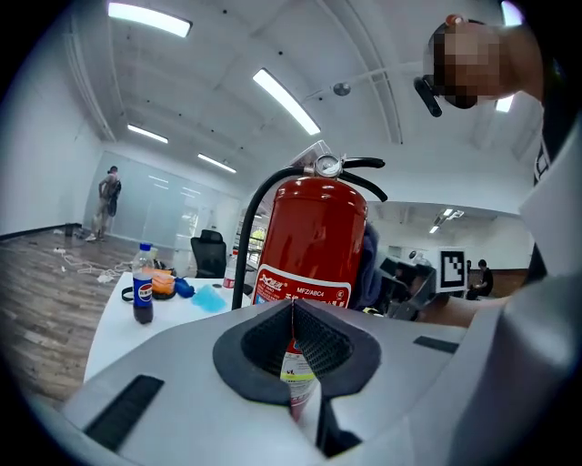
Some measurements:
In the actual world, the spot at pixel [416, 282] is how far from the spot at pixel [391, 146]?
A. 6.8 metres
B. 3.2 metres
Answer:
B
What is the direct line distance between the spot at pixel [401, 154] and the spot at pixel [179, 177]?
A. 1.3 metres
B. 6.0 metres
C. 0.6 metres
D. 2.8 metres
Answer:
B
Any idea how far the spot at pixel [244, 164] is from the spot at pixel [272, 326]?
A. 1.0 metres
B. 1.7 metres
C. 3.1 metres
D. 5.5 metres
Answer:
D
Seen from the camera, which is farther off, the spot at pixel [179, 177] or the spot at pixel [391, 146]?
A. the spot at pixel [179, 177]
B. the spot at pixel [391, 146]
Answer:
A
The spot at pixel [244, 164] or the spot at pixel [401, 154], which one's closer?
A. the spot at pixel [244, 164]
B. the spot at pixel [401, 154]
Answer:
B
Looking at this photo, what's the depth of the spot at pixel [312, 162]?
A. 0.4 metres
B. 0.2 metres
C. 0.1 metres
Answer:
B
Check whether the distance from the camera to the spot at pixel [416, 282] is below 0.08 metres.
A. No
B. Yes
Answer:
A
